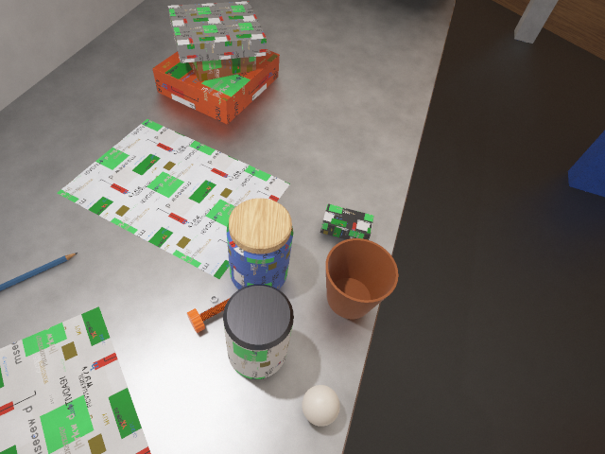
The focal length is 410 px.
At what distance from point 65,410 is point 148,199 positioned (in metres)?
0.309

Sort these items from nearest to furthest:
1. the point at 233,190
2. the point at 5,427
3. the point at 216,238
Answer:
1. the point at 5,427
2. the point at 216,238
3. the point at 233,190

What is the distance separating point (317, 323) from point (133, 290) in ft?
0.816

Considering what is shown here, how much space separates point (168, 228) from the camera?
60.6 cm

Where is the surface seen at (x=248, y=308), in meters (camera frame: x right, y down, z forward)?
(-0.058, 0.086, 0.426)

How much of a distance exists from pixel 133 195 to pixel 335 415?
0.437m

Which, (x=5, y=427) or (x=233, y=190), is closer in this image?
(x=5, y=427)

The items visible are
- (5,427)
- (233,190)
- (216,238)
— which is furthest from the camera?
(233,190)

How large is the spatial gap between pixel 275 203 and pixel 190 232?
0.175m

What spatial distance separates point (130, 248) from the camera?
1.901 ft

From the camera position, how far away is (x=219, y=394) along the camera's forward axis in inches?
18.78

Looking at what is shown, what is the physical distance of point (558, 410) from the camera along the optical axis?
4.690 feet

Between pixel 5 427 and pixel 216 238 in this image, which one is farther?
pixel 216 238

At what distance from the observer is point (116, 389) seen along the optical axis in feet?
1.536

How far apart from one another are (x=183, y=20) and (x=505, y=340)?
1.522 meters

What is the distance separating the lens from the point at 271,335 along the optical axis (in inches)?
16.23

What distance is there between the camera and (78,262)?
21.95 inches

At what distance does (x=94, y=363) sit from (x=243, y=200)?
308mm

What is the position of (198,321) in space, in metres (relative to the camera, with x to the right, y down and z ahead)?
(-0.129, 0.116, 0.499)

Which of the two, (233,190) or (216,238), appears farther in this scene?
(233,190)

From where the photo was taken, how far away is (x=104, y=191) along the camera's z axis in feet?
2.078

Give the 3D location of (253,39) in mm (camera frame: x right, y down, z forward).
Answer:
(-85, -321, 696)

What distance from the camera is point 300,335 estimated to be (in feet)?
1.739
